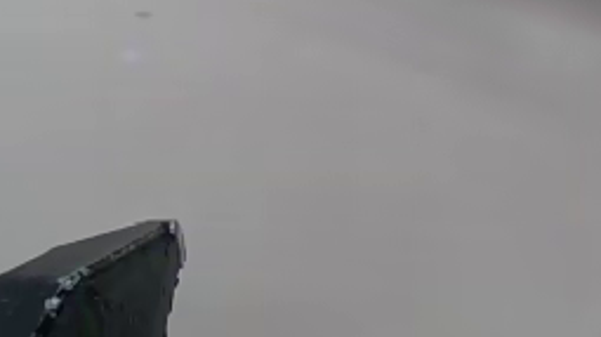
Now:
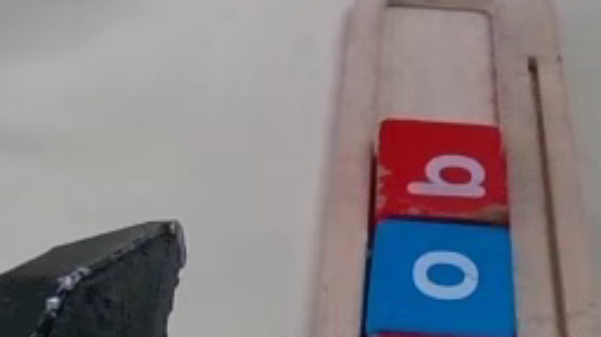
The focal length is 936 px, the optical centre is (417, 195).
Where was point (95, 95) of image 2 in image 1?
[424, 76]
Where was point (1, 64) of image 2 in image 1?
[339, 27]
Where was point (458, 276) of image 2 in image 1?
out of view
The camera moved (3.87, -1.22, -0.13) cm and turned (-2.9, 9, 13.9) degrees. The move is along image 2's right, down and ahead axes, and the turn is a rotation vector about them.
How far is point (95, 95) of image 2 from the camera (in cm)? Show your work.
Match in image 1: (424, 76)
Lens distortion: small
Without the rotation = (424, 76) rotated by (2.9, -9, -13.9) degrees = (241, 46)
Parallax in x = 241 − 95 = 146 px
Pixels from centre = 241 − 417 = -176 px
Depth = (focal length × move right − pixels from centre × move ahead) ÷ parallax = (936 × 3.87 − (-176) × (-0.13)) ÷ 146 = (3622.32 − 22.88) ÷ 146 = 3599.44 ÷ 146 = 24.7 cm
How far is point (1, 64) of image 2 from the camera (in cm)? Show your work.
Match in image 1: (339, 27)
Lens distortion: small
Without the rotation = (339, 27) rotated by (2.9, -9, -13.9) degrees = (142, 15)
Parallax in x = 142 − 1 = 141 px
Pixels from centre = 142 − 417 = -275 px
Depth = (focal length × move right − pixels from centre × move ahead) ÷ parallax = (936 × 3.87 − (-275) × (-0.13)) ÷ 141 = (3622.32 − 35.75) ÷ 141 = 3586.57 ÷ 141 = 25.4 cm
